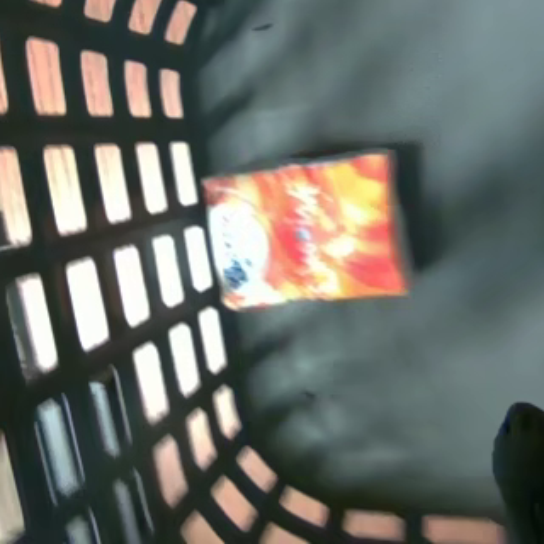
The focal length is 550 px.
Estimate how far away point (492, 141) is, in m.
0.205
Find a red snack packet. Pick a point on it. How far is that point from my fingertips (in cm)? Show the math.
Where the fingertips would meet: pixel (223, 433), depth: about 9.5 cm
Red snack packet: pixel (305, 238), depth: about 20.7 cm
Forward = object depth - fingertip depth = 20.7 - 9.5 = 11.2 cm
Right of the fingertips: about 3.0 cm
Down from the fingertips: about -3.4 cm
Straight-line distance = sqrt(forward^2 + right^2 + down^2) = sqrt(11.2^2 + 3.0^2 + (-3.4)^2) = 12.1 cm
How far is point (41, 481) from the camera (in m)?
0.147
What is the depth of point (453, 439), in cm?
22.7
